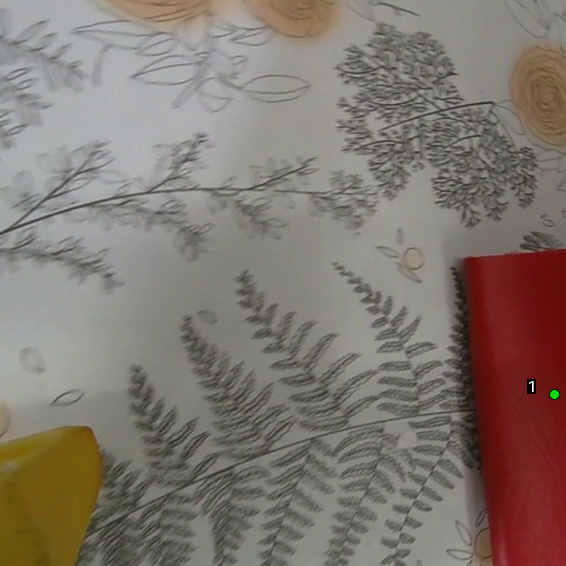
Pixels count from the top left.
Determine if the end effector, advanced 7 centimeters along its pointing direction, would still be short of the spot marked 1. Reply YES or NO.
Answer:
NO
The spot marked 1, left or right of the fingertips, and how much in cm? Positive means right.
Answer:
7.2
